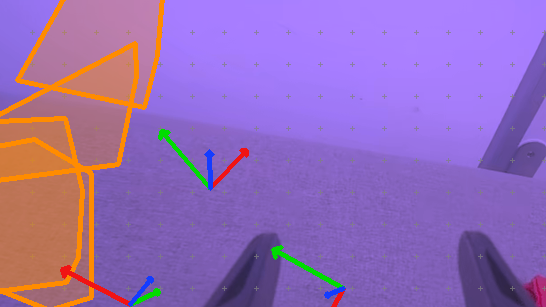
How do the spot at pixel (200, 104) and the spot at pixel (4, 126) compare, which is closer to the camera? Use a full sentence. Out of the spot at pixel (200, 104) and the spot at pixel (4, 126), closest to the camera is the spot at pixel (4, 126).
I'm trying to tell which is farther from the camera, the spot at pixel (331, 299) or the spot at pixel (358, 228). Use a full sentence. When the spot at pixel (331, 299) and the spot at pixel (358, 228) are compared by camera distance, the farther is the spot at pixel (358, 228).
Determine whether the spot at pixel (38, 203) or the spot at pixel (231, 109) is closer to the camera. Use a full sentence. In this photo, of the spot at pixel (38, 203) and the spot at pixel (231, 109), the one closer to the camera is the spot at pixel (38, 203).
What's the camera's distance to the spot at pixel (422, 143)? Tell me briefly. The spot at pixel (422, 143) sits 53.8 cm from the camera.
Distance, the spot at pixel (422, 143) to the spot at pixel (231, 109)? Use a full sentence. From the spot at pixel (422, 143) to the spot at pixel (231, 109) it is 23.9 cm.
